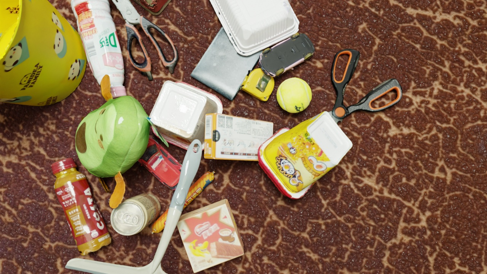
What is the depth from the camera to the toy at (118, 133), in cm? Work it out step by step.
Edge pixels: (105, 75), (115, 207)
Actual size parallel to the image plane ≈ 21.9 cm
Size in pixels = √((115 - 105)² + (207 - 75)²) = 132 px
Focal length ≈ 350 px
Distance from the camera = focal length · actual size / size in pixels = 350 · 21.9 / 132 = 58.1 cm
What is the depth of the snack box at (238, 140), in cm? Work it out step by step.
Edge pixels: (204, 134), (273, 134)
Actual size parallel to the image plane ≈ 12.1 cm
Size in pixels = 273 - 204 = 69 px
Distance from the camera = focal length · actual size / size in pixels = 350 · 12.1 / 69 = 61.4 cm
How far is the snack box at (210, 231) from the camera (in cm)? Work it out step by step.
Edge pixels: (200, 208), (220, 263)
Actual size parallel to the image plane ≈ 10.6 cm
Size in pixels = √((220 - 200)² + (263 - 208)²) = 59 px
Distance from the camera = focal length · actual size / size in pixels = 350 · 10.6 / 59 = 62.9 cm
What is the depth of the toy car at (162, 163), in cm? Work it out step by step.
Edge pixels: (149, 137), (173, 190)
Actual size parallel to the image plane ≈ 10.8 cm
Size in pixels = √((173 - 149)² + (190 - 137)²) = 58 px
Distance from the camera = focal length · actual size / size in pixels = 350 · 10.8 / 58 = 65.2 cm
